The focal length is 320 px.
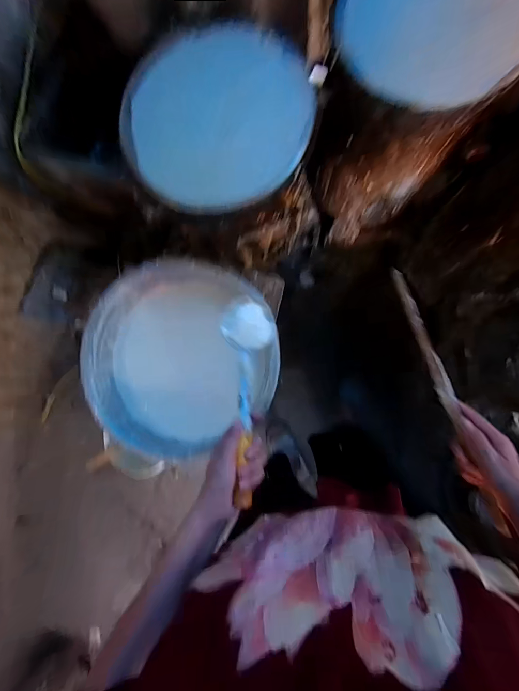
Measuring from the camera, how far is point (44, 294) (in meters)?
1.306

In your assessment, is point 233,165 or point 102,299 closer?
point 233,165

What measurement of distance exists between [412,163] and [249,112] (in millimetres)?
409

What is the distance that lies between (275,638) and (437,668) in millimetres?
112

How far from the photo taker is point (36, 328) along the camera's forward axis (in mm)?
1348

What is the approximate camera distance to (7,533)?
1528mm

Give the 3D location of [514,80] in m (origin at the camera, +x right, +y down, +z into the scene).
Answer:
(0.488, -0.507, 0.608)

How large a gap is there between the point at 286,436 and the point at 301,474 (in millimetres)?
162

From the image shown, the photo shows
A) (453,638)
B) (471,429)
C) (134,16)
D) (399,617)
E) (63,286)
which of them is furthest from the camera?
(63,286)

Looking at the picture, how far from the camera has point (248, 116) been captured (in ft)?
2.065

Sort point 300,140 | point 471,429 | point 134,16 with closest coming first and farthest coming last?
1. point 471,429
2. point 300,140
3. point 134,16

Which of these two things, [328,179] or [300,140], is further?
[328,179]

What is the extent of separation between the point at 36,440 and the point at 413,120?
1840mm

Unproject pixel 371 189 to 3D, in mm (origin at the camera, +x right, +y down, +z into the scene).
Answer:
(322, -448, 911)

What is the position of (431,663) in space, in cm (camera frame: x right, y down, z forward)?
(12.0, 22.2, 22.2)

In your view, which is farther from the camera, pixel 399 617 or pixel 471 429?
pixel 471 429

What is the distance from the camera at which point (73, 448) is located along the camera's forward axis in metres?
1.551

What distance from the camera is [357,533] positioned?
36.2 cm

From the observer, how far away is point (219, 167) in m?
0.650

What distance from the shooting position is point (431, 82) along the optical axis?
610mm

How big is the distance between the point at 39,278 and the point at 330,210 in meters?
1.141

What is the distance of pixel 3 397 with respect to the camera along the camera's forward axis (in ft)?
4.369

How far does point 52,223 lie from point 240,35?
935mm
